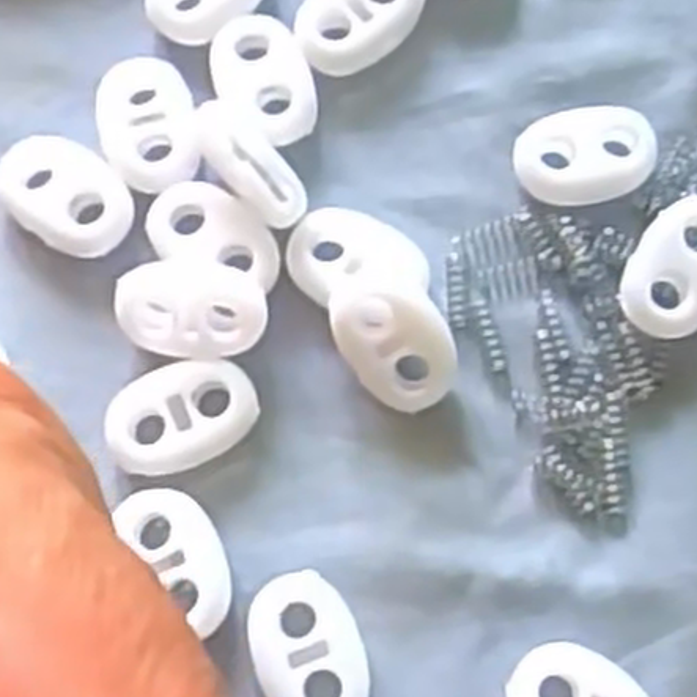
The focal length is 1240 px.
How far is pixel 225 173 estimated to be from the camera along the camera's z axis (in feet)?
0.629

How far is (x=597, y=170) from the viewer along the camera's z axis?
18.9 cm

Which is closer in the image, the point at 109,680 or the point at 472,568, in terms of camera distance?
the point at 109,680

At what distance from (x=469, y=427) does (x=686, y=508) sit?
0.034 m

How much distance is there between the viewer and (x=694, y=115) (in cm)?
19.7

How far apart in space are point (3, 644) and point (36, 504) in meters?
0.012

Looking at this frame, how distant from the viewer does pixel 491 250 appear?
0.192 m

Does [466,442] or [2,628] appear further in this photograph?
[466,442]

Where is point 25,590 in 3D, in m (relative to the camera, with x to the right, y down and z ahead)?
(-0.025, 0.019, 0.098)

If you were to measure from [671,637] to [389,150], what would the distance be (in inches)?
3.41

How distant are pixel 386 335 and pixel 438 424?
1.7 centimetres

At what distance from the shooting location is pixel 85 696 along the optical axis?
9.5 centimetres

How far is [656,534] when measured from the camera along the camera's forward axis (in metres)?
0.180

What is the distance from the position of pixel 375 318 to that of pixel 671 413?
1.85 inches

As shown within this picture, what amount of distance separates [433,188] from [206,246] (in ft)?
0.123

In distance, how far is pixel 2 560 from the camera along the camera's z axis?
9.8cm

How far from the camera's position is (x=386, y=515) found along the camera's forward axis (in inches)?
7.18

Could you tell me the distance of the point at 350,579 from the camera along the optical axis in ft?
0.588

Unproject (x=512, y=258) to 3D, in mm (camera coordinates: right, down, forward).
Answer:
(25, -14, 191)

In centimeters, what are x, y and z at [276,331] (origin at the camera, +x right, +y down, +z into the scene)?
(-1.1, -0.3, 19.0)
